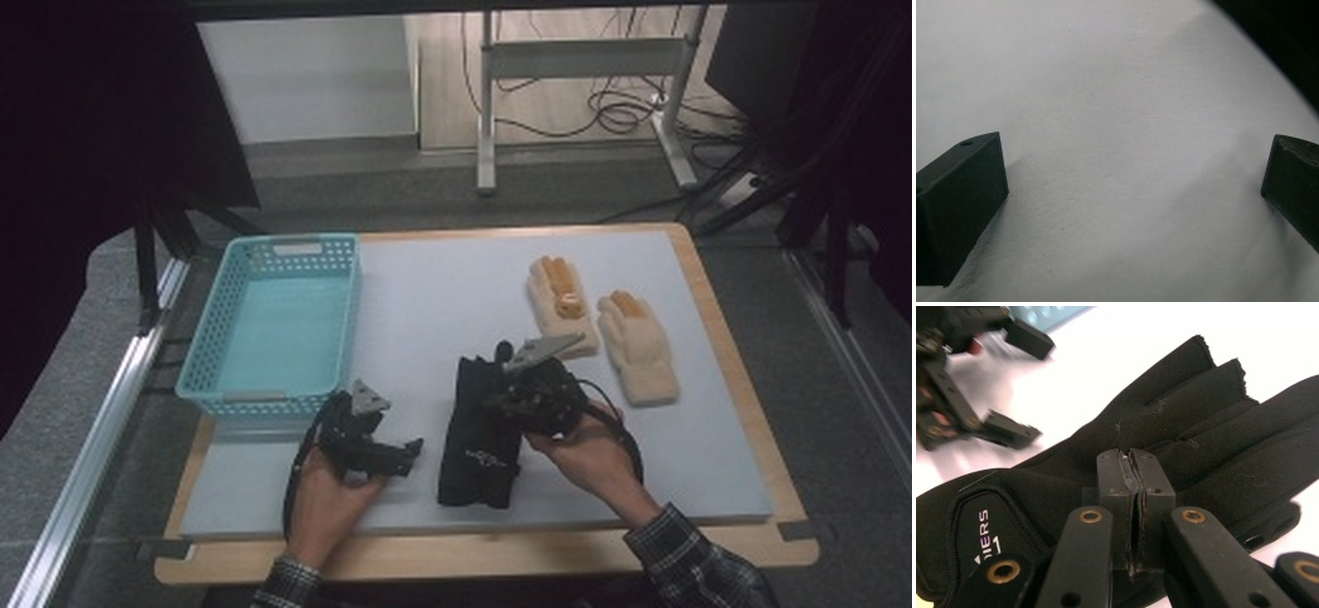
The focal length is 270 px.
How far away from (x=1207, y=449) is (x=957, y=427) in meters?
0.148

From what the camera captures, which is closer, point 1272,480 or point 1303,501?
point 1272,480

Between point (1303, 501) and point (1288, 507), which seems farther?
point (1303, 501)

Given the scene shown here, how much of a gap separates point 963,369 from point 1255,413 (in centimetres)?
24.6

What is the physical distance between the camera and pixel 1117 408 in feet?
0.570

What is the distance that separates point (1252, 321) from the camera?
0.256m

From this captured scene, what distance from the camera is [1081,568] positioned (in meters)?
0.053

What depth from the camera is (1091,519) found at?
0.070 metres

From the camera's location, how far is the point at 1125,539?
79 mm

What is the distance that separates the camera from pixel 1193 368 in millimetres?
173

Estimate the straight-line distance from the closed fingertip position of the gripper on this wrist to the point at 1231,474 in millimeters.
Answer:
62

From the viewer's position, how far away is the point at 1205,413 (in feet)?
0.545

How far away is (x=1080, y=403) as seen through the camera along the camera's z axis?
0.224 meters

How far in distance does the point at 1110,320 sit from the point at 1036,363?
3.36 inches

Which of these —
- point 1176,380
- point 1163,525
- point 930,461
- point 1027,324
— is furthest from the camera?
point 1027,324

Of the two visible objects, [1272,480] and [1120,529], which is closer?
[1120,529]

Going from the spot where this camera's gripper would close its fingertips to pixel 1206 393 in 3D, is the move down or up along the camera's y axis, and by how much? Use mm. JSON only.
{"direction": "up", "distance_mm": 44}

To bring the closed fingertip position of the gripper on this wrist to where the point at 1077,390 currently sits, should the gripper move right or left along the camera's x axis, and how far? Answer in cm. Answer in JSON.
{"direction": "left", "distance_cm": 3.6}

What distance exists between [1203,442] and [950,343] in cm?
18.4

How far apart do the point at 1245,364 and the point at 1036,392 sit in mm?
177

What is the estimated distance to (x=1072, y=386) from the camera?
232mm

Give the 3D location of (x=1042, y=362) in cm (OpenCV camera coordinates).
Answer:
(-6.9, -8.7, 24.7)

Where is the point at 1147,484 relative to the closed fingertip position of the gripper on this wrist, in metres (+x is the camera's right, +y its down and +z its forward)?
(0.007, 0.002, -0.031)

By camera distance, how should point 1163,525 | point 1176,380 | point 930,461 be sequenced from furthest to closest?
point 930,461, point 1176,380, point 1163,525

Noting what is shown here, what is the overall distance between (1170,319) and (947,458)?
0.767ft

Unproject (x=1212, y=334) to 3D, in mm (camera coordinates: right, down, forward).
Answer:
(85, -111, 251)

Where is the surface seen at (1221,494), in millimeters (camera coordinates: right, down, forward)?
(51, 18, 139)
